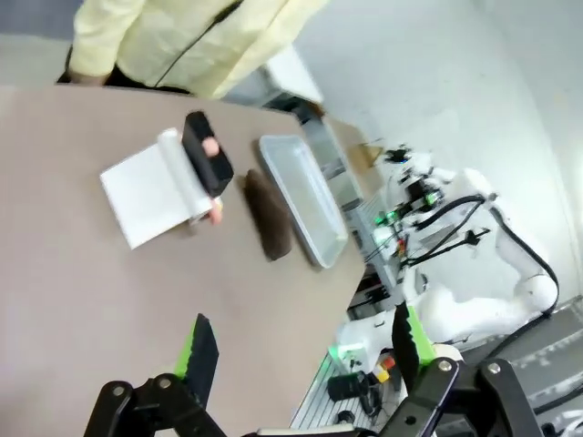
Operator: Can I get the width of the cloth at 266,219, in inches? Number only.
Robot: 2.5
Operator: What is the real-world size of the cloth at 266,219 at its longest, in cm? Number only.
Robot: 18.1
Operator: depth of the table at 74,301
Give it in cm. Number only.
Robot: 27.5
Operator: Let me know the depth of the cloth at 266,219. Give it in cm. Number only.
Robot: 62.3
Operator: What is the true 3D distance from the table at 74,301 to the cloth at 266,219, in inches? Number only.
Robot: 15.7
